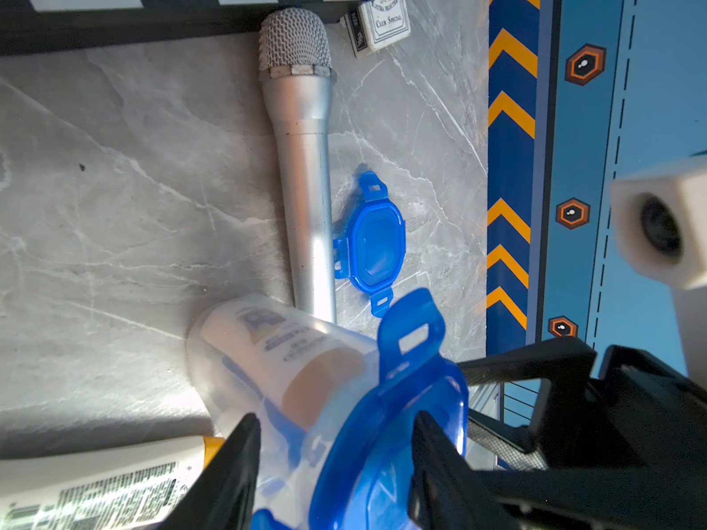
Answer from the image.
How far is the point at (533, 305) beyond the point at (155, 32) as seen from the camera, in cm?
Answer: 45.0
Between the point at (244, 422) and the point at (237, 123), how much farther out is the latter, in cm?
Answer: 10.2
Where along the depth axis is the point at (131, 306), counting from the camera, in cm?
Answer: 15.8
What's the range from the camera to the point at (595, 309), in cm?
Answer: 52.5
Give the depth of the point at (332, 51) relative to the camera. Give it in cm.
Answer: 23.7
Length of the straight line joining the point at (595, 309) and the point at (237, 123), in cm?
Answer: 60.8
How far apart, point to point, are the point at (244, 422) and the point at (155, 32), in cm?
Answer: 17.2
